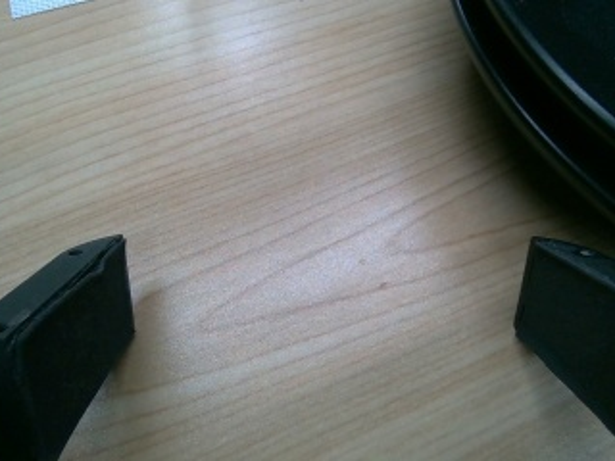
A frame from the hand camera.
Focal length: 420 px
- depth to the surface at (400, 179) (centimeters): 12
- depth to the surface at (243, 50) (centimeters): 14
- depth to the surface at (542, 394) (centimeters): 9
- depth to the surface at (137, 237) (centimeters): 11
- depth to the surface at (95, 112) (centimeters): 12
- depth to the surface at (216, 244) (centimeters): 11
